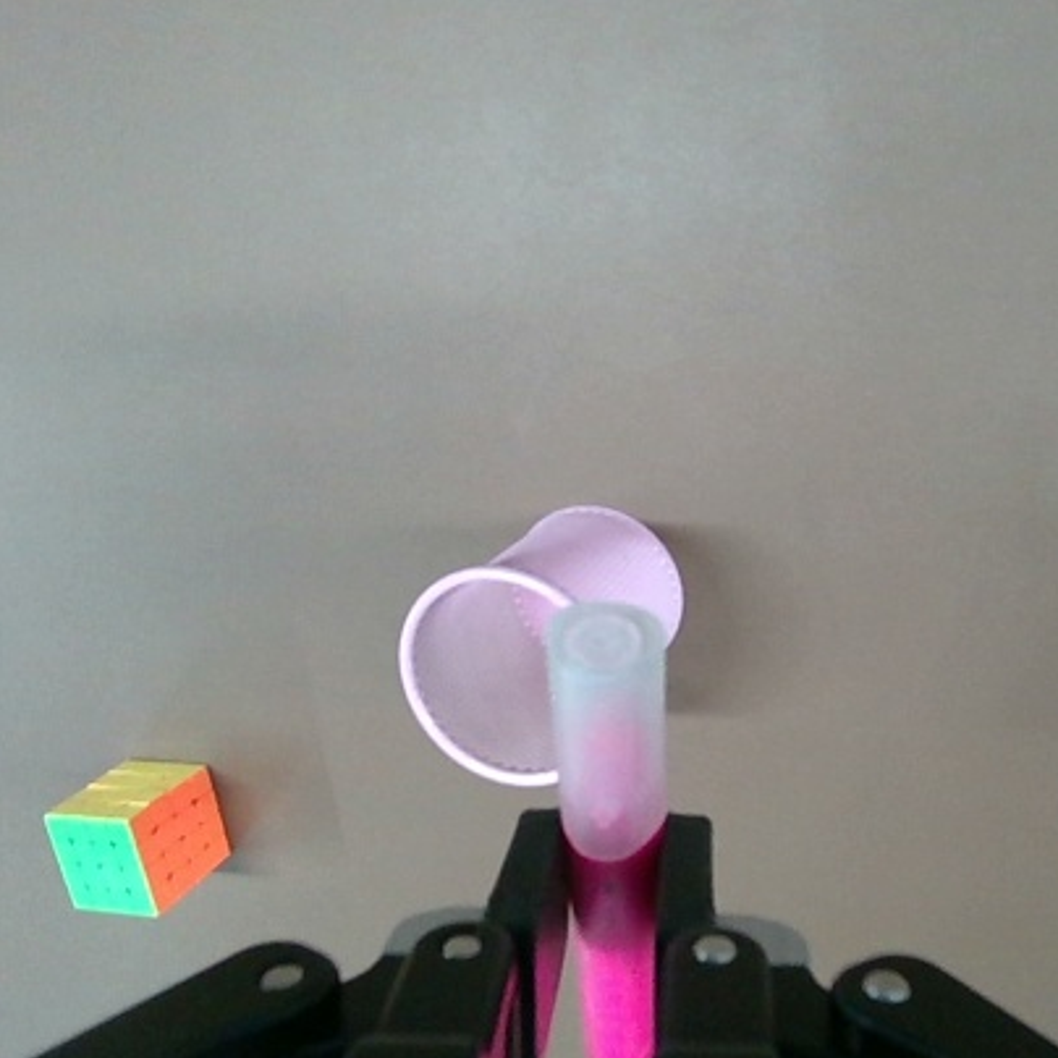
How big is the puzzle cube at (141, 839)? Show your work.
Actual size ≈ 9.0 cm
Edge pixels: (117, 764), (165, 911)
Size in pixels = √((165 - 117)² + (911 - 764)²) = 155 px
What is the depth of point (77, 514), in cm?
55.0
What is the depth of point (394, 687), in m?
0.524
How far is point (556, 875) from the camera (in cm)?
14.5
